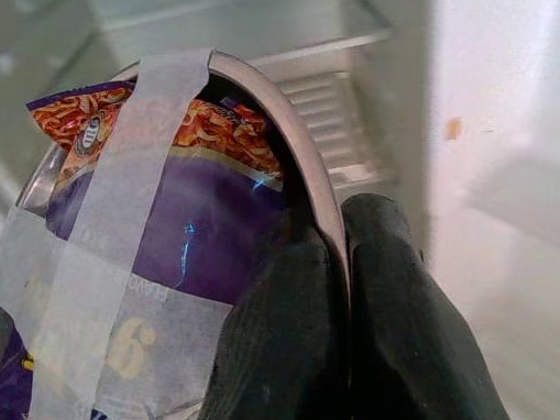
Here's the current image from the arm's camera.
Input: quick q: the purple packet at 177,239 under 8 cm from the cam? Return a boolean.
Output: False
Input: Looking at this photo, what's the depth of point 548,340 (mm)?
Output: 331 mm
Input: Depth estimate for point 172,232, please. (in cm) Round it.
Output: 11 cm
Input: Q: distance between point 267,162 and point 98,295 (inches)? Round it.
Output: 2 in
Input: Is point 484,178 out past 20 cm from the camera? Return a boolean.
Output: True
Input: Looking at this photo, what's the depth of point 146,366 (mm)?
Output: 104 mm
